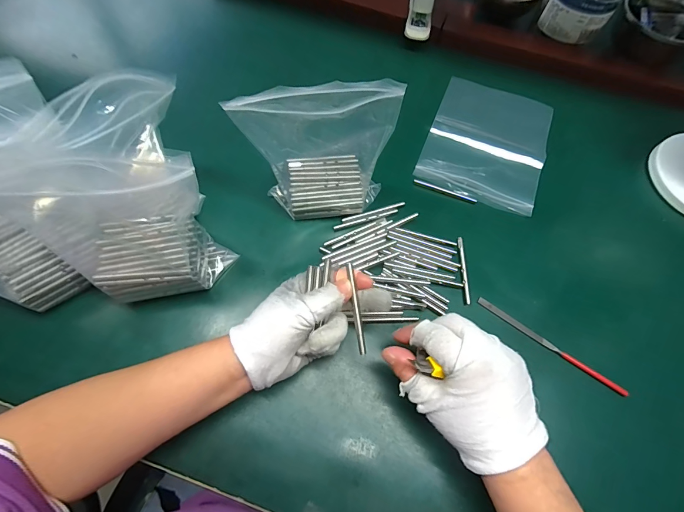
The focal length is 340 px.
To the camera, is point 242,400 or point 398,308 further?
point 398,308

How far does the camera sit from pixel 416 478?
29.7cm

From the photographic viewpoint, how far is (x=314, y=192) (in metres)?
0.38

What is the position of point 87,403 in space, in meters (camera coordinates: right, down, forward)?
(-0.193, 0.112, 0.259)

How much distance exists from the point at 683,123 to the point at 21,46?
0.93 meters

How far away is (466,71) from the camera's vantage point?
498 millimetres

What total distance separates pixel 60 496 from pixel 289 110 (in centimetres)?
33.5

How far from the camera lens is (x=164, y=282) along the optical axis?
1.030ft

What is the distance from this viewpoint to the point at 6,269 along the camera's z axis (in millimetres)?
302

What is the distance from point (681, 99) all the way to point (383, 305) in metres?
0.58

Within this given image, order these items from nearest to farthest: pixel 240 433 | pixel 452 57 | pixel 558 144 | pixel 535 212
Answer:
pixel 240 433 → pixel 535 212 → pixel 558 144 → pixel 452 57

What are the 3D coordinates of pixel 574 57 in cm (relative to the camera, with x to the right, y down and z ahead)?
(35.8, -30.7, 52.6)

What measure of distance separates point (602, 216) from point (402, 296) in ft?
0.92

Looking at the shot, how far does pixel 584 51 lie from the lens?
531 millimetres

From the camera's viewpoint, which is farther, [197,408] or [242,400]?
[242,400]

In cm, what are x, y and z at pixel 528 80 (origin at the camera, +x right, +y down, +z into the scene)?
(27.5, -25.9, 50.2)

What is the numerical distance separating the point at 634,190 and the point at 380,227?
0.33 m

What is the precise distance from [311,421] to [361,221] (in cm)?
21.4

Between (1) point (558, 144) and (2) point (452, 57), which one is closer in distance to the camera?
(1) point (558, 144)

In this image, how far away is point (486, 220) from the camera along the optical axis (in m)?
0.40

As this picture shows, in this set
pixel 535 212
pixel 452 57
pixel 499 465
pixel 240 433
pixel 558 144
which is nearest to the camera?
pixel 499 465

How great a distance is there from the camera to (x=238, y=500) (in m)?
0.29

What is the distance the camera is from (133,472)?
504 mm
